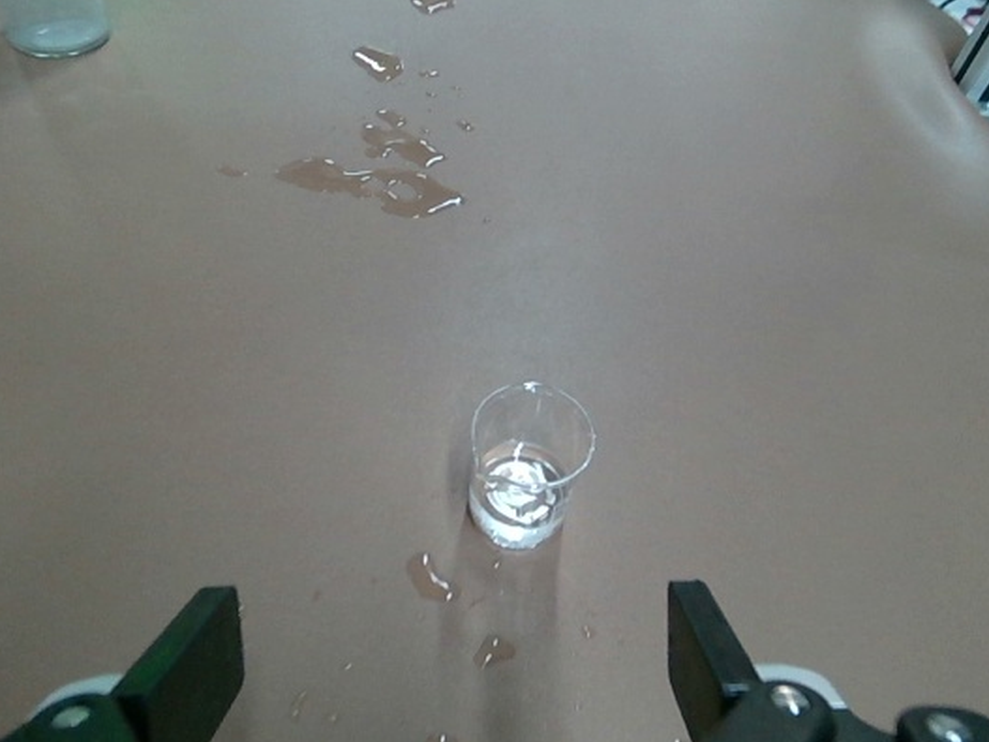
i wonder if the cup located at (532, 432) is wider than 0.02 meters yes
